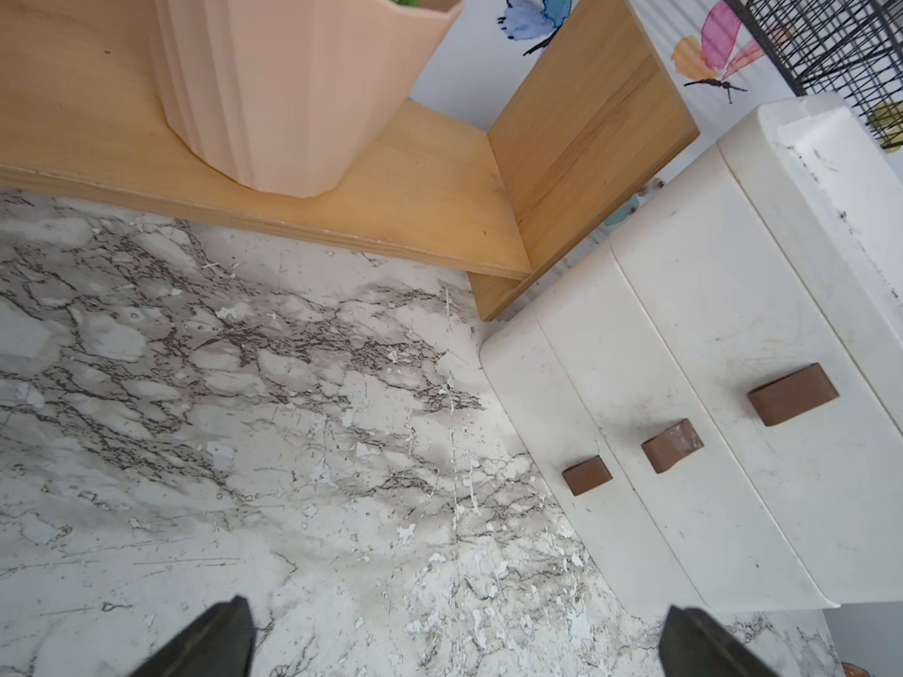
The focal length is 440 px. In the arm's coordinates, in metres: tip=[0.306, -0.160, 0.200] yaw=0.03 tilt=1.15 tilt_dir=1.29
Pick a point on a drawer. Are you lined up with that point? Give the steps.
Drawer: at (727, 541)
Spot straight below the gripper: (249, 661)
Offset right in the picture ≈ 0.235 m
Offset up in the picture ≈ 0.060 m
Picture right, in the arm's axes = (cos(yaw), sin(yaw)) = (cos(0.03), sin(0.03)) = (1.000, 0.030)
Picture up, in the arm's axes = (-sin(yaw), cos(yaw)) = (-0.030, 1.000)
Move = offset right × picture right + offset up × picture up = 0.235 × (1.000, 0.030) + 0.060 × (-0.030, 1.000) = (0.233, 0.067) m
Goal = tip + move = (0.306, -0.160) + (0.233, 0.067) = (0.539, -0.093) m
Distance to move = √(0.233² + 0.067²) = 0.242 m
Lined up (within 0.02 m)? 0.242 ≥ 0.02, so no
